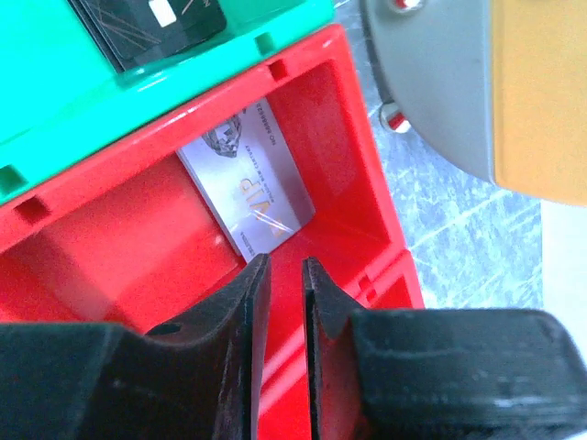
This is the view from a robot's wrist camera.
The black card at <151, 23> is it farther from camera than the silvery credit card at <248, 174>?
no
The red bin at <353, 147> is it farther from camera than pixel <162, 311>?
no
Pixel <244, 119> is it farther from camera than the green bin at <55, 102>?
yes
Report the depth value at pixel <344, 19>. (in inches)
9.0
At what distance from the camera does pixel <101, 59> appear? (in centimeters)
16.0
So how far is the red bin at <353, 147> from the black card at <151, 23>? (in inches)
4.2
